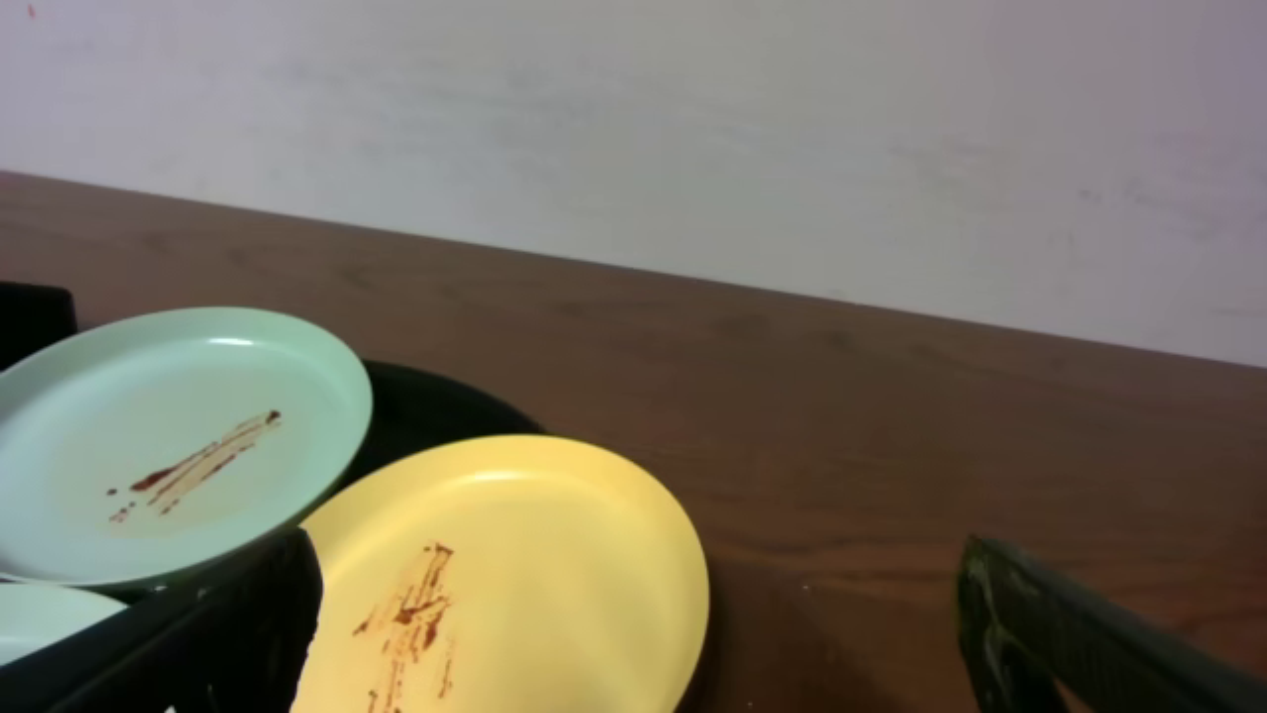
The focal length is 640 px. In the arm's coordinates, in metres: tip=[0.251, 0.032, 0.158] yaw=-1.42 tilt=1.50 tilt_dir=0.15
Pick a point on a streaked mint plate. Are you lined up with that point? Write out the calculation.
Streaked mint plate: pixel (181, 456)
Where the gripper would land, going straight down: below the image
Offset right in the image ≈ -0.219 m
Offset up in the image ≈ 0.188 m
Image right, in the arm's axes = (cos(yaw), sin(yaw)) = (cos(-1.42), sin(-1.42)) = (0.150, -0.989)
Image up, in the arm's axes = (-sin(yaw), cos(yaw)) = (0.989, 0.150)
Move = offset right * image right + offset up * image up = -0.219 * (0.150, -0.989) + 0.188 * (0.989, 0.150) = (0.153, 0.245) m
Goal = tip + move = (0.251, 0.032) + (0.153, 0.245) = (0.404, 0.277) m
Length of the move = sqrt(0.153^2 + 0.245^2) = 0.289 m
Lined up (within 0.02 m)? 0.289 >= 0.02, so no
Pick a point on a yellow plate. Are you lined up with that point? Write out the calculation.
Yellow plate: pixel (517, 577)
Where the gripper would land, going straight down: below the image
Offset right in the image ≈ -0.041 m
Offset up in the image ≈ 0.129 m
Image right, in the arm's axes = (cos(yaw), sin(yaw)) = (cos(-1.42), sin(-1.42)) = (0.150, -0.989)
Image up, in the arm's axes = (-sin(yaw), cos(yaw)) = (0.989, 0.150)
Move = offset right * image right + offset up * image up = -0.041 * (0.150, -0.989) + 0.129 * (0.989, 0.150) = (0.121, 0.060) m
Goal = tip + move = (0.251, 0.032) + (0.121, 0.060) = (0.372, 0.092) m
Length of the move = sqrt(0.121^2 + 0.060^2) = 0.135 m
Lined up (within 0.02 m)? 0.135 >= 0.02, so no
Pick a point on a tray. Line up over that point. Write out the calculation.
Tray: pixel (426, 405)
Where the gripper would land, going straight down: below the image
Offset right in the image ≈ -0.114 m
Offset up in the image ≈ 0.252 m
Image right, in the arm's axes = (cos(yaw), sin(yaw)) = (cos(-1.42), sin(-1.42)) = (0.150, -0.989)
Image up, in the arm's axes = (-sin(yaw), cos(yaw)) = (0.989, 0.150)
Move = offset right * image right + offset up * image up = -0.114 * (0.150, -0.989) + 0.252 * (0.989, 0.150) = (0.232, 0.151) m
Goal = tip + move = (0.251, 0.032) + (0.232, 0.151) = (0.483, 0.183) m
Length of the move = sqrt(0.232^2 + 0.151^2) = 0.277 m
Lined up before the move (within 0.02 m)? 0.277 >= 0.02, so no
